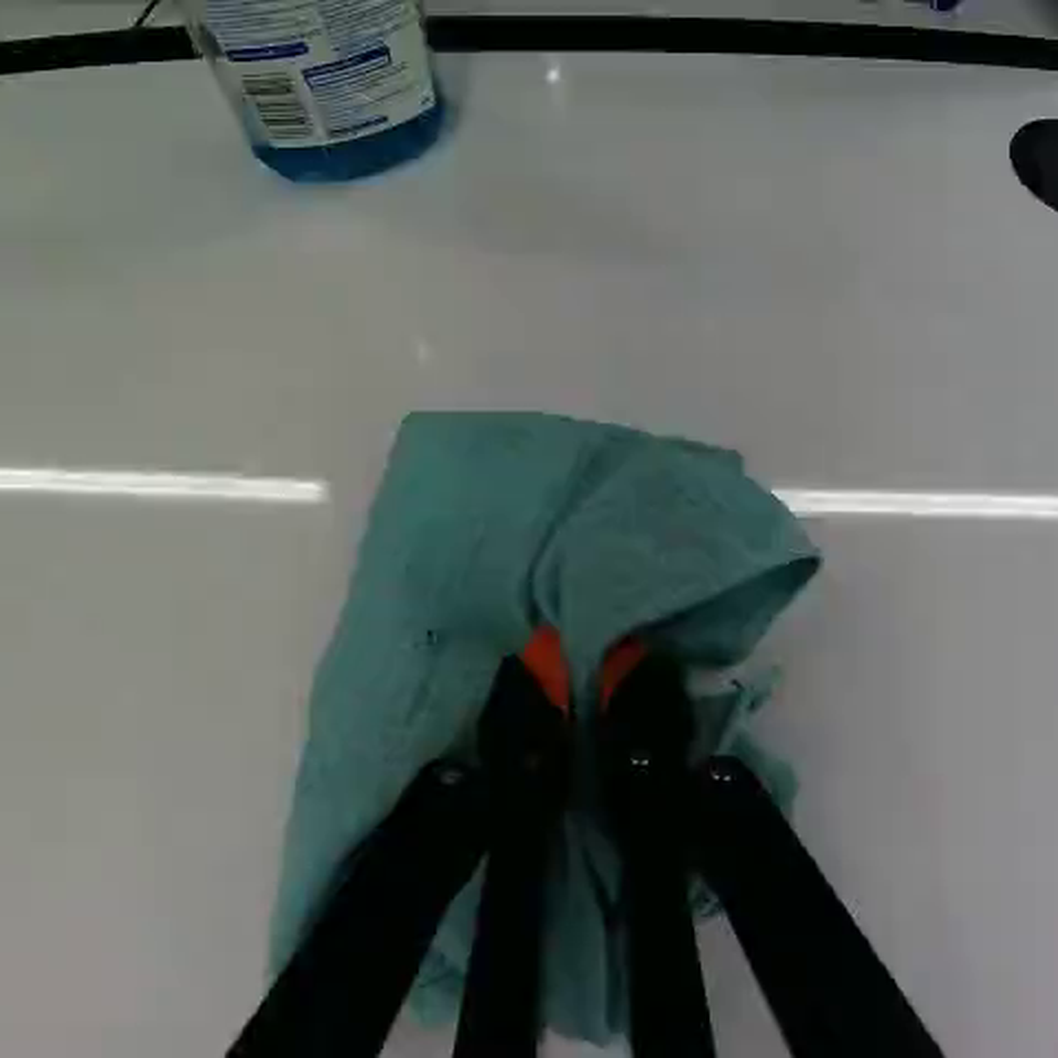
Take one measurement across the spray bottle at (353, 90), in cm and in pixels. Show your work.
True size ≈ 10.6 cm
Edges: (223, 90), (439, 90)
Size in the image = 439 − 223 = 216 px
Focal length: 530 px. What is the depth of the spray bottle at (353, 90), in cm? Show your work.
Depth = focal length × true size / size in the image = 530 × 10.6 / 216 = 26.0 cm
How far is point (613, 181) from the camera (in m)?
0.303
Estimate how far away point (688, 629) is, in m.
0.146
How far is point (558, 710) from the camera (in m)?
0.134
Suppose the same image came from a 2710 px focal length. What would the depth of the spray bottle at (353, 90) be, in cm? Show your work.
Depth = focal length × true size / size in the image = 2710 × 10.6 / 216 = 133.0 cm
